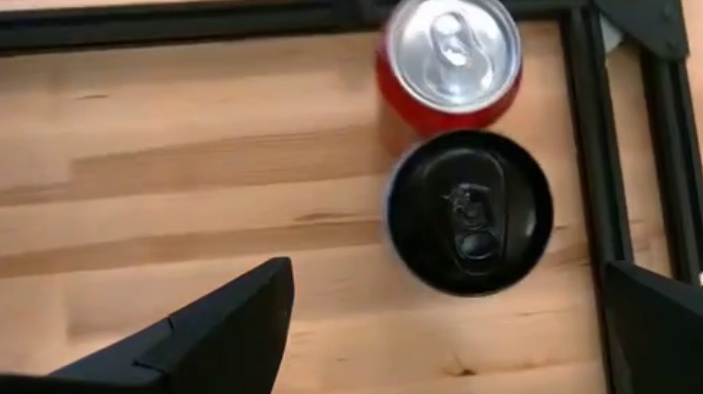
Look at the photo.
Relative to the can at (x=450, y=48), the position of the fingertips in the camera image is lower.
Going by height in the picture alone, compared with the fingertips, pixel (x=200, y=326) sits lower.
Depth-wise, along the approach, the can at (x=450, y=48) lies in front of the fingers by 102 mm.
